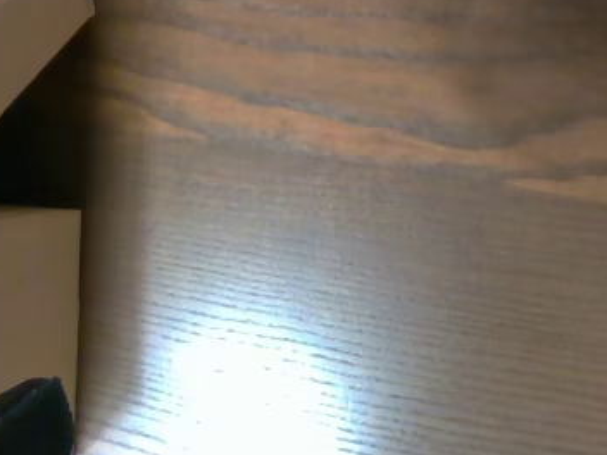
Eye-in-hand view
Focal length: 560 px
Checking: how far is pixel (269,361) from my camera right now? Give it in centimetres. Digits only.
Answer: 27.0
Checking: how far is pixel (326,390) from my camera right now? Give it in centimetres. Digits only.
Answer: 26.5
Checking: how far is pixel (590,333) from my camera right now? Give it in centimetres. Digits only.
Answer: 23.6
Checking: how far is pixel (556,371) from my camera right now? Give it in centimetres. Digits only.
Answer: 24.1
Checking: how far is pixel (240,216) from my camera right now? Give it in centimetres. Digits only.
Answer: 26.7
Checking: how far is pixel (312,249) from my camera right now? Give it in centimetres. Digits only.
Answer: 26.0
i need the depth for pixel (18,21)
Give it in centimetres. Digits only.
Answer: 22.7
